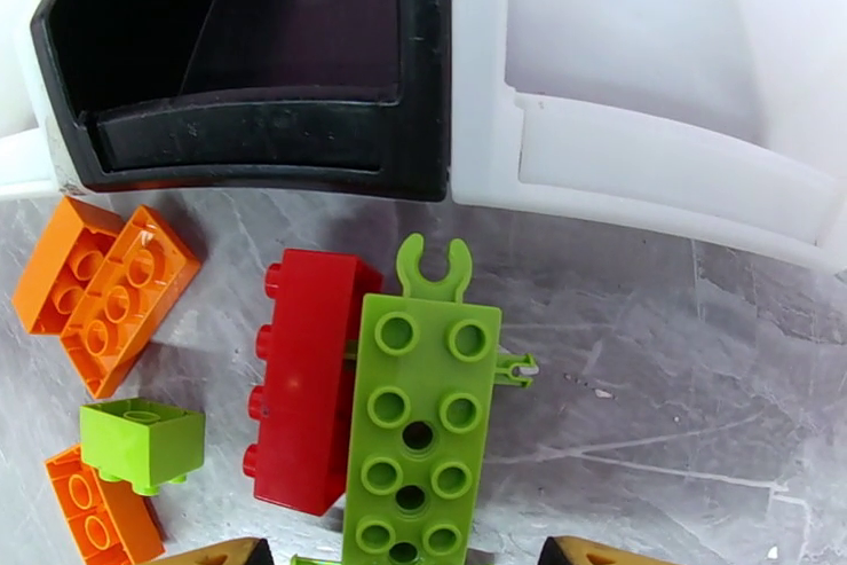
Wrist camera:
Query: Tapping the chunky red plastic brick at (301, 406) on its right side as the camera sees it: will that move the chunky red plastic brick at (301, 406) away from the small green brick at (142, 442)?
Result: no
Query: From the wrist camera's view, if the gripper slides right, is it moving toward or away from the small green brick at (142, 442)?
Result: away from
